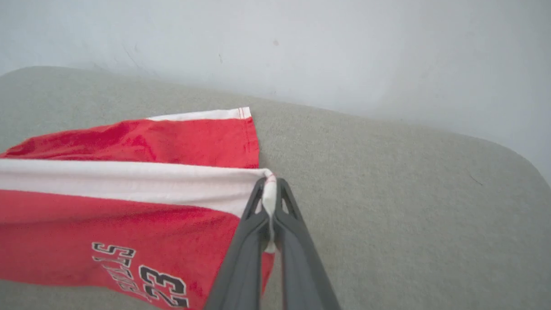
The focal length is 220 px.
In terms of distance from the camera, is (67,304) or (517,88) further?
(517,88)

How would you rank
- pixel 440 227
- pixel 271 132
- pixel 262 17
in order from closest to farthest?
pixel 440 227 < pixel 271 132 < pixel 262 17

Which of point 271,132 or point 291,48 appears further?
point 291,48

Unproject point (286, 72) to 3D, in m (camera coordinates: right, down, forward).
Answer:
(0.021, -0.165, 0.449)

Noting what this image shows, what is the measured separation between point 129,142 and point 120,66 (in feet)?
1.36

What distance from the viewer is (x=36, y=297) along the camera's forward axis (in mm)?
183

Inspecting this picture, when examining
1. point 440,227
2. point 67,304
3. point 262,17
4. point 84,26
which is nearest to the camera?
point 67,304

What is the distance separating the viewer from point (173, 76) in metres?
0.54

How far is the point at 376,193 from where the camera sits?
0.857ft

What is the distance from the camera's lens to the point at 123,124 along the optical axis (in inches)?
12.02

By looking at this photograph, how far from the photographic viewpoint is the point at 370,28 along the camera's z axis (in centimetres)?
34.8

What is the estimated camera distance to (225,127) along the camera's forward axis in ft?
1.08

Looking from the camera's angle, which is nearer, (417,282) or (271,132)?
(417,282)

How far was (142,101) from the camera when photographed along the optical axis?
1.259 feet

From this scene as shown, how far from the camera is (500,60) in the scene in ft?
1.07

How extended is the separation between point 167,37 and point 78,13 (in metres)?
0.23

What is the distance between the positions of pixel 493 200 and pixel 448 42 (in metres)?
0.23

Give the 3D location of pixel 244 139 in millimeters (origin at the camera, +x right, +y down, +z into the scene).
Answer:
(-44, -21, 310)

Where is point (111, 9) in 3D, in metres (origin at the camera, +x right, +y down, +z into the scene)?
(-0.342, -0.303, 0.450)

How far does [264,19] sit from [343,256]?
0.38 meters

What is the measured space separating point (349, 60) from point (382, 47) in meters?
0.06

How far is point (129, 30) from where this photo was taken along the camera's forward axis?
0.48 meters

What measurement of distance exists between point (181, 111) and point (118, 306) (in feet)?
0.88
